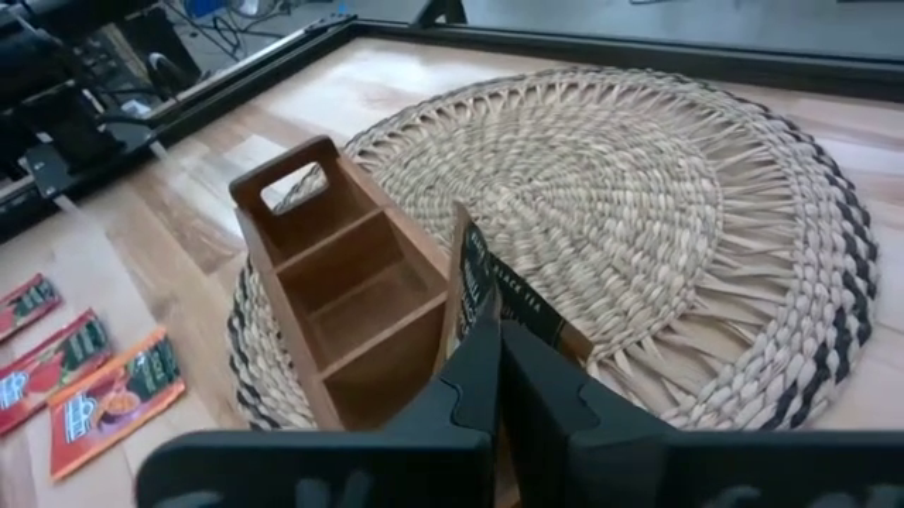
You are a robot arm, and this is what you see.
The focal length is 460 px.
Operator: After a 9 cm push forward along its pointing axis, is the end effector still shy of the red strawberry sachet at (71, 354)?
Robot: yes
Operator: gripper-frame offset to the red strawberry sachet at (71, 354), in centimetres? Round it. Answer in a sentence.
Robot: The hand-frame displacement from the fingertips to the red strawberry sachet at (71, 354) is 27 cm to the left, 11 cm down and 17 cm forward.
